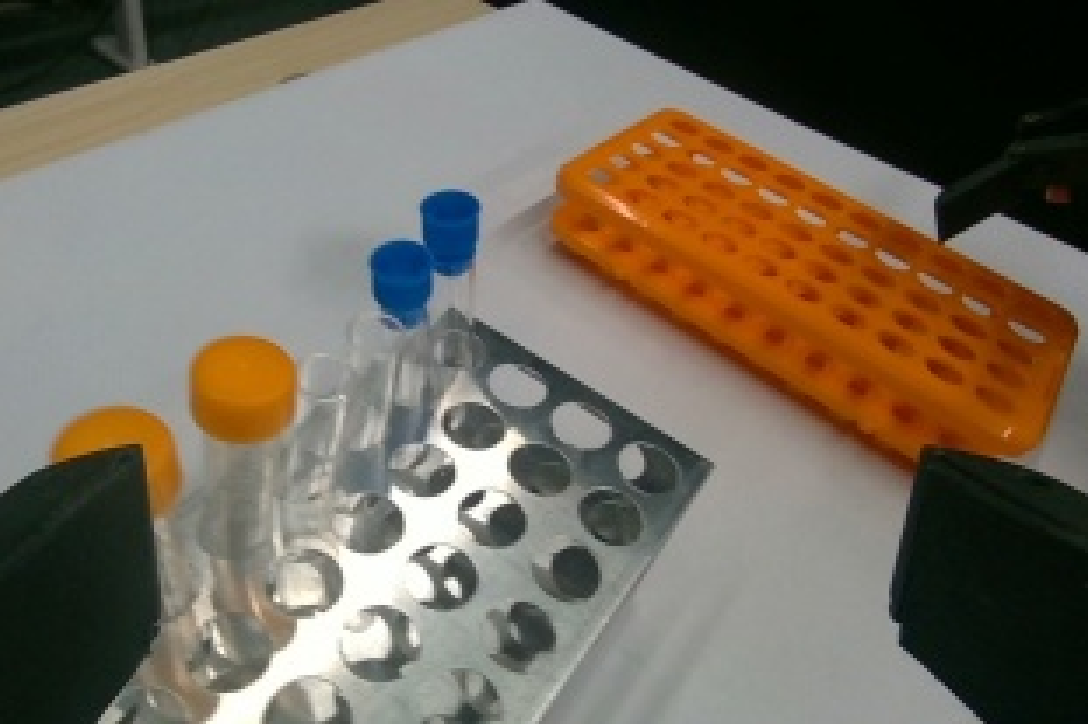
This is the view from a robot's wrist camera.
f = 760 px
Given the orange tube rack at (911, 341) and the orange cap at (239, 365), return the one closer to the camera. I'd say the orange cap.
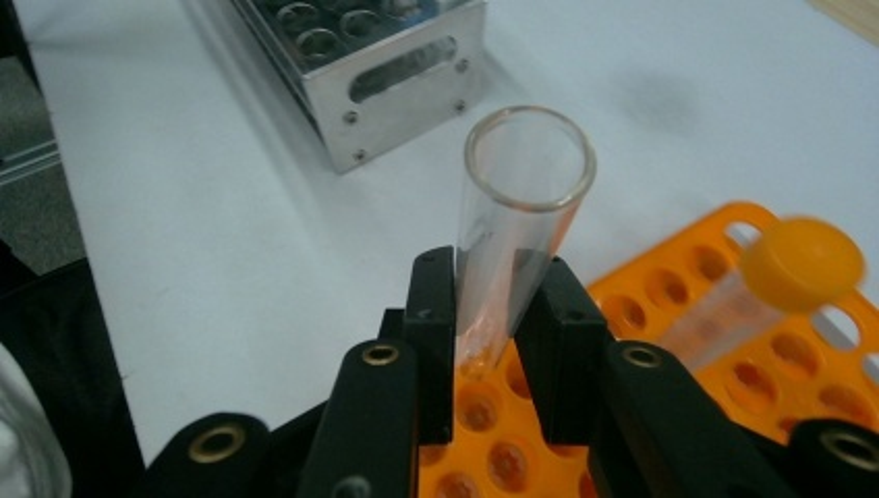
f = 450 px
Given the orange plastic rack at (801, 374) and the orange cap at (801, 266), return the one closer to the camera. I'd say the orange cap.
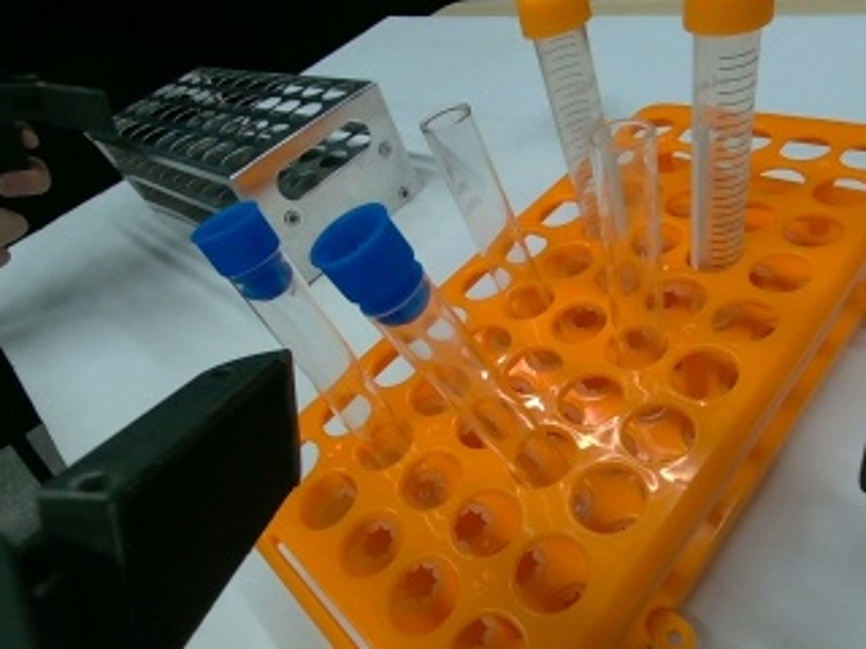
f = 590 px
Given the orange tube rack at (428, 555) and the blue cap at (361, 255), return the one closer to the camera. I'd say the blue cap.
